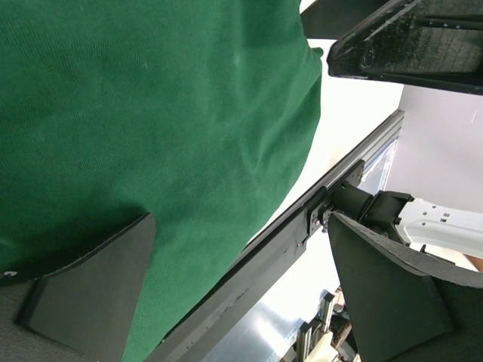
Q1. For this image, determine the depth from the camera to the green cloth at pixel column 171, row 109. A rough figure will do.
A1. approximately 14 cm

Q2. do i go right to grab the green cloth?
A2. no

